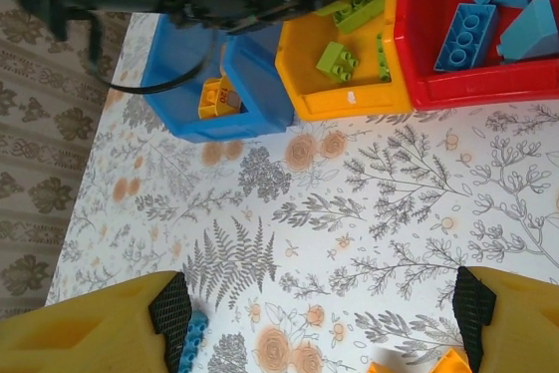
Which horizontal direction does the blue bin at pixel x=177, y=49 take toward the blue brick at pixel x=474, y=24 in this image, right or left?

right

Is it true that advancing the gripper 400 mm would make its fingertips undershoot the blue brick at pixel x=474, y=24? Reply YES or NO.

NO

